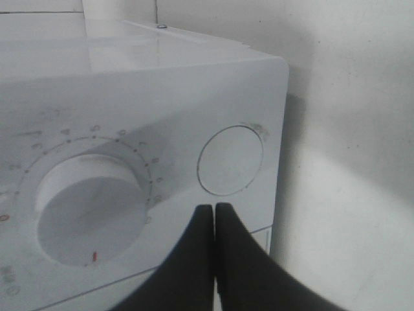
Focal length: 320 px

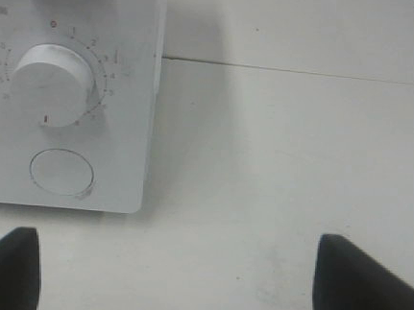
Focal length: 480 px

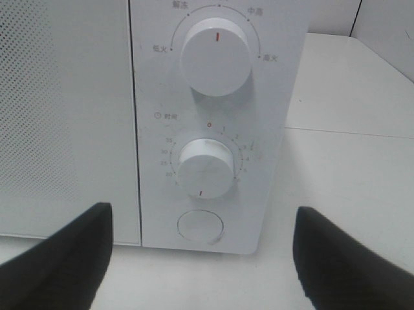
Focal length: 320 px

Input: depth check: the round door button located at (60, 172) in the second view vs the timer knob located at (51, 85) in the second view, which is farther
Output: round door button
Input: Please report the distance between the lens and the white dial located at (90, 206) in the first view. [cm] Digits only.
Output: 10.9
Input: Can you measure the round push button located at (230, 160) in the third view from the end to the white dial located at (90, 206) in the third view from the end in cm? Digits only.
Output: 6.5
